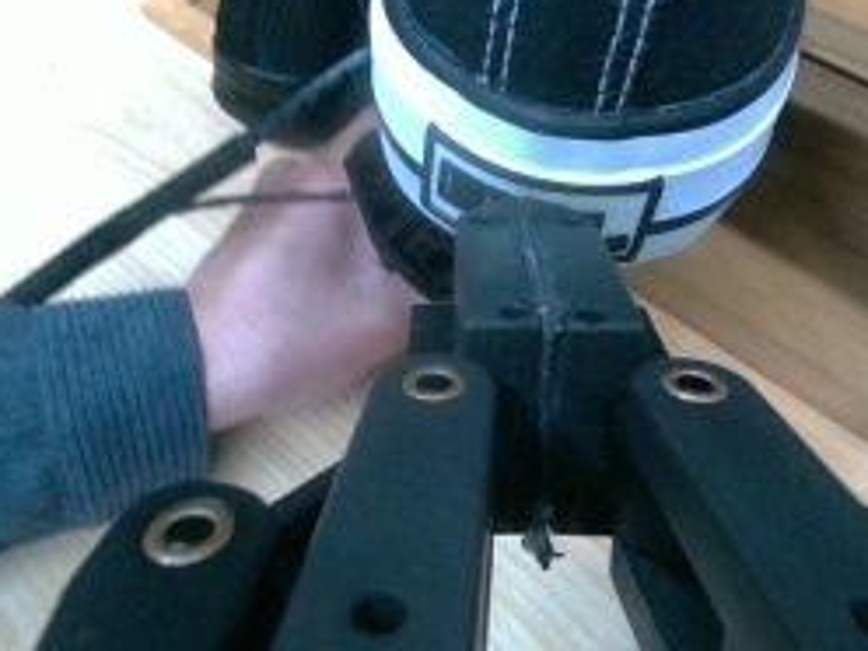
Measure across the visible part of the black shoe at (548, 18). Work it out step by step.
Real size ≈ 7.8 cm
Edges: (372, 1), (797, 44)
Apparent size = √((797 − 372)² + (44 − 1)²) = 427 px
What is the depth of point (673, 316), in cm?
33.2
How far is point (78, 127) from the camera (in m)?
0.411
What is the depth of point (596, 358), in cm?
8.1
